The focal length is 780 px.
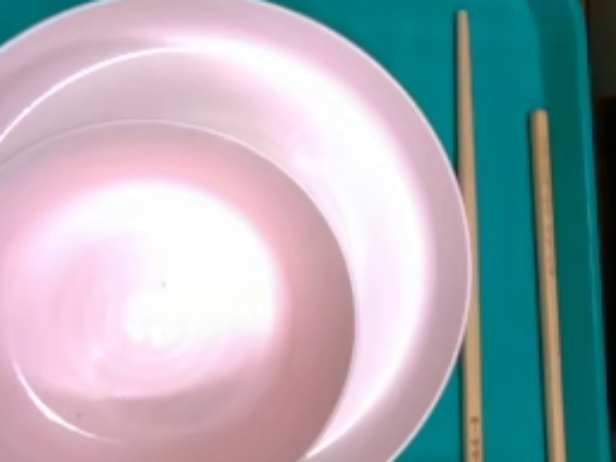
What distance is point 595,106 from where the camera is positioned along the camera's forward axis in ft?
1.104

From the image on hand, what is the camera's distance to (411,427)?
28.4 cm

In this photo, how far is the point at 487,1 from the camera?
0.327 metres

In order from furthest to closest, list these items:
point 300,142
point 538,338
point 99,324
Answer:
point 538,338, point 300,142, point 99,324

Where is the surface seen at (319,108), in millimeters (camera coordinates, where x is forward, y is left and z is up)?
(298, -6, 46)

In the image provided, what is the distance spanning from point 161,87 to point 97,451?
0.408 ft

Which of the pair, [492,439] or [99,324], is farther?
[492,439]

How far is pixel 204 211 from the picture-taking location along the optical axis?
28.9cm

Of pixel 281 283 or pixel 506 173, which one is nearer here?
pixel 281 283

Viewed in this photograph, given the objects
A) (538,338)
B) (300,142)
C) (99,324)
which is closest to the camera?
(99,324)

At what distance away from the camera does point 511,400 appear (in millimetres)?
316

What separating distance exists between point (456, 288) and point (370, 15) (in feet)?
0.374

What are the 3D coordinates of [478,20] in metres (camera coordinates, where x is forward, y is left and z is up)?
(0.325, -0.072, 0.090)

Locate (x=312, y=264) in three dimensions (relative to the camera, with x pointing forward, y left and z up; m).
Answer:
(0.294, -0.003, -0.012)

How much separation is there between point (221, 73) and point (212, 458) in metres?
0.135

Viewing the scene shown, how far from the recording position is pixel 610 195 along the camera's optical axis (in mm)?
327

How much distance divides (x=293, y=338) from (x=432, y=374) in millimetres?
53

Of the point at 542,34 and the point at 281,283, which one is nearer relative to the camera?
the point at 281,283

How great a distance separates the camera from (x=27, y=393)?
27.0 centimetres

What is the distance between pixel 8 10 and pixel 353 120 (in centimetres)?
11.9

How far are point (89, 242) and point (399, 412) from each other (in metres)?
0.123

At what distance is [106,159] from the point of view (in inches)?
11.11

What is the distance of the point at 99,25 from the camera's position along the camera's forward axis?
273 mm
